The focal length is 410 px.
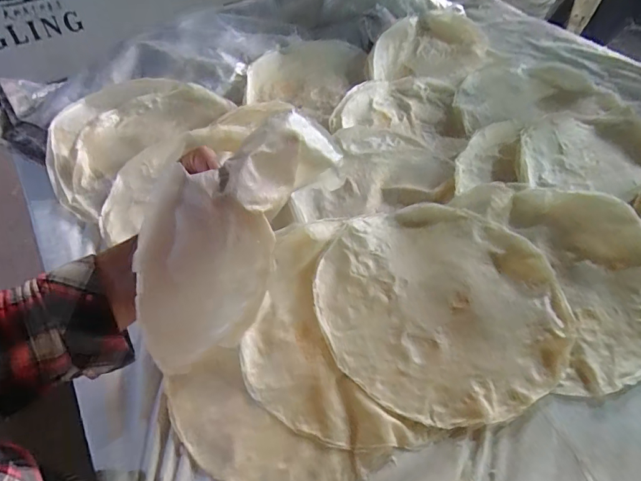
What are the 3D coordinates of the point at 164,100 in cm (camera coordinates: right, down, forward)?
(-30.8, -27.5, 80.6)

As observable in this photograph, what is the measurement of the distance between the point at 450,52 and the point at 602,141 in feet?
1.38

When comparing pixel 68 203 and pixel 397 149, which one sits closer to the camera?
pixel 68 203

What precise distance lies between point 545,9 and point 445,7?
4.783 ft

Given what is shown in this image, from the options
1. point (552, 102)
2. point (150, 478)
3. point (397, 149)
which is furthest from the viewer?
point (552, 102)

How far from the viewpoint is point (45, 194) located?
2.253 feet

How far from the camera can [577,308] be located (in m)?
0.58

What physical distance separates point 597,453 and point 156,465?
507 mm

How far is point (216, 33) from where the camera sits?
3.068 feet

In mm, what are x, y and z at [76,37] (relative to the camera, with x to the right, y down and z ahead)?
(-1008, -839, 1690)

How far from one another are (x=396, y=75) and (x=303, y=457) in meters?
0.89

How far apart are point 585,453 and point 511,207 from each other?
382 millimetres

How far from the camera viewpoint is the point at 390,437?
482 mm

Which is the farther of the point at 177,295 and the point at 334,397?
the point at 334,397

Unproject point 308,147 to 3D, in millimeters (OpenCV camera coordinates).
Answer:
(-11, -84, 369)

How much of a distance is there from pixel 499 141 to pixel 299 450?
2.152 feet

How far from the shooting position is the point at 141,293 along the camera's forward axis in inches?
12.11

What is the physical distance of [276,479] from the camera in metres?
0.46

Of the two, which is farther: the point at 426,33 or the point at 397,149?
the point at 426,33

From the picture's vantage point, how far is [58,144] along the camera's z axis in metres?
0.71

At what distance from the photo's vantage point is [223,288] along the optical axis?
0.33m

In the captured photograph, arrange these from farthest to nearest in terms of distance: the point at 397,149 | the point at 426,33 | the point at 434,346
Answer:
the point at 426,33
the point at 397,149
the point at 434,346

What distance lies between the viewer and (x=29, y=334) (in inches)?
12.13
